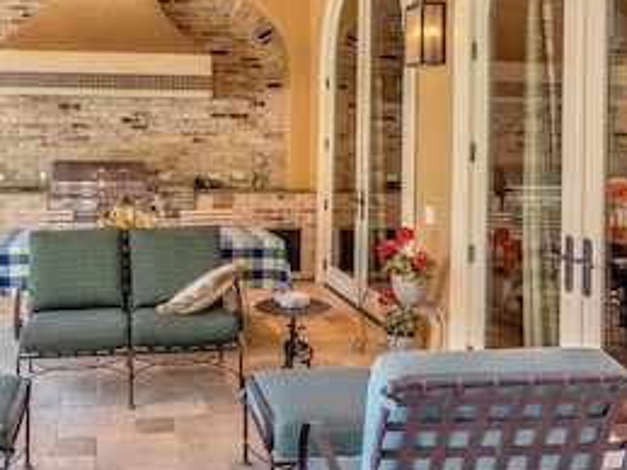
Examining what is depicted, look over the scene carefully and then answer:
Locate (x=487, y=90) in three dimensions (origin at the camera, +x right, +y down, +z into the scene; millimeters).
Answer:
(926, -813, 3874)

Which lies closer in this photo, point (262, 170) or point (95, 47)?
point (95, 47)

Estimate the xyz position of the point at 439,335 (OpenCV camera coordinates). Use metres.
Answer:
(0.71, 0.57, 4.38)

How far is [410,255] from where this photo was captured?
433 cm

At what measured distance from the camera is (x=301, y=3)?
696cm

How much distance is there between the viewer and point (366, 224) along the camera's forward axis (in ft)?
19.0

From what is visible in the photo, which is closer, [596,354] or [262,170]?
[596,354]

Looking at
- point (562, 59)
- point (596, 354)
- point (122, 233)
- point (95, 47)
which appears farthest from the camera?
point (95, 47)

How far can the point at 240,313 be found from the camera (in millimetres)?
3871

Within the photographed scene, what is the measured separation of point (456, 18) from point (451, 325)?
1.80 meters

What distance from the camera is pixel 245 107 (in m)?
7.28

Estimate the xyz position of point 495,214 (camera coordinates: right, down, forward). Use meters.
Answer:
(0.95, -0.14, 3.93)

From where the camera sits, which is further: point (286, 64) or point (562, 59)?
point (286, 64)

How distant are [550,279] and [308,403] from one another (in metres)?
1.50

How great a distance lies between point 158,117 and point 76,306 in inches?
143

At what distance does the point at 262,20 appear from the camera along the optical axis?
715cm

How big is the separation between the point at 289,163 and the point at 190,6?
2.02 metres

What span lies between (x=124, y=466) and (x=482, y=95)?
266 centimetres

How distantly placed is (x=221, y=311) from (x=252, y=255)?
684 mm

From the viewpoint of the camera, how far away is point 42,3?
6.49m

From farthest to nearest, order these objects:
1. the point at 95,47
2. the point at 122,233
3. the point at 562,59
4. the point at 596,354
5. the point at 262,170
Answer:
the point at 262,170 > the point at 95,47 > the point at 122,233 > the point at 562,59 > the point at 596,354

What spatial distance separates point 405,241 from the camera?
14.6 ft

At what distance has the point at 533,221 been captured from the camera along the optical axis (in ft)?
11.8
